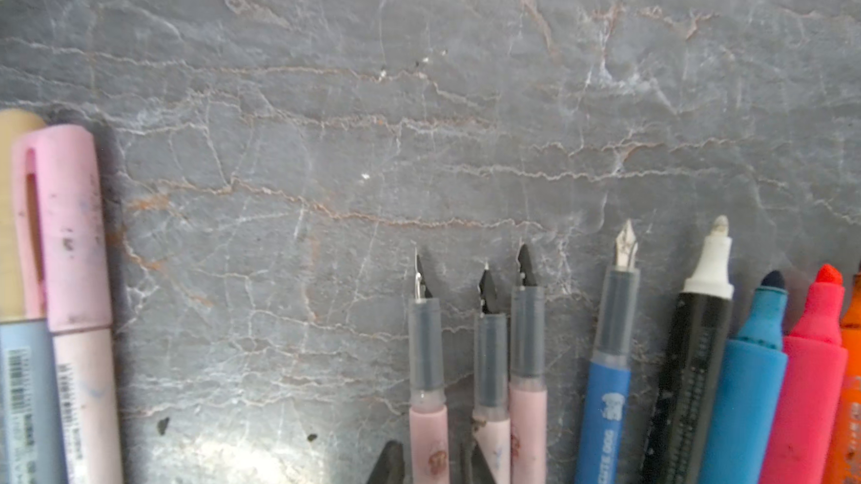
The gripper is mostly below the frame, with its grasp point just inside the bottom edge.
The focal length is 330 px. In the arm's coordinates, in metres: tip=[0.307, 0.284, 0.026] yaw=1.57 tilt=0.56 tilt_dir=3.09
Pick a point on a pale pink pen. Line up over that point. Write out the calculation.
Pale pink pen: pixel (526, 361)
Going straight down, the gripper lands at: (427, 455)
Error right in the image ≈ 0.032 m
Error up in the image ≈ 0.026 m
Image right, in the arm's axes = (cos(yaw), sin(yaw)) = (cos(1.57), sin(1.57)) = (0.001, 1.000)
Image up, in the arm's axes = (-sin(yaw), cos(yaw)) = (-1.000, 0.001)
Move = error right × image right + error up × image up = 0.032 × (0.001, 1.000) + 0.026 × (-1.000, 0.001) = (-0.026, 0.032) m
New position = tip + move = (0.307, 0.284) + (-0.026, 0.032) = (0.281, 0.316) m
Length of the move = √((-0.026)² + 0.032²) = 0.041 m
Already lined up (within 0.02 m)? 0.041 ≥ 0.02, so no
